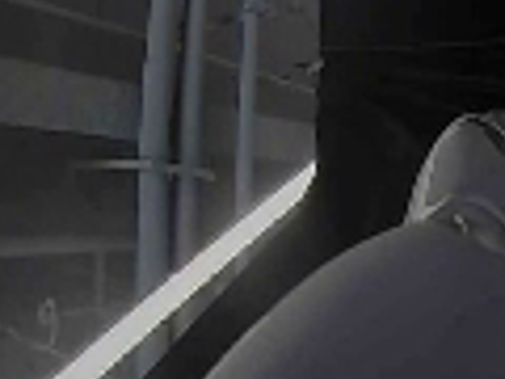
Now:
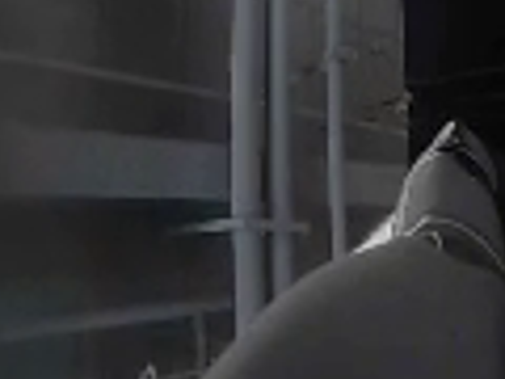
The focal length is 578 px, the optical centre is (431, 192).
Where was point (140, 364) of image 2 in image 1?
[40, 296]
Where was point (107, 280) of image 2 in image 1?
[12, 208]
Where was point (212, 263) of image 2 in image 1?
[117, 201]
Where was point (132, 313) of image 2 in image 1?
[35, 244]
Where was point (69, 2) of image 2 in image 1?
out of view
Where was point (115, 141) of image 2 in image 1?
[29, 69]
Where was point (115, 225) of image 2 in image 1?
[23, 154]
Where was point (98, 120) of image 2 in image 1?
[14, 46]
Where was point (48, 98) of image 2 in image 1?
out of view
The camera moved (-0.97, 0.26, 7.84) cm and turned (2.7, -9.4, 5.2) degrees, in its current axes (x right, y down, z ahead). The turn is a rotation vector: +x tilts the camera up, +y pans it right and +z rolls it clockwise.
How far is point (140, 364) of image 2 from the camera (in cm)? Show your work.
Same point in image 1: (40, 296)
Lens distortion: too large to triangulate
Estimated depth ≈ 208.3 cm
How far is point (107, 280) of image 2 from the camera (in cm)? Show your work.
Same point in image 1: (12, 208)
Lens distortion: too large to triangulate
Estimated depth ≈ 198.7 cm
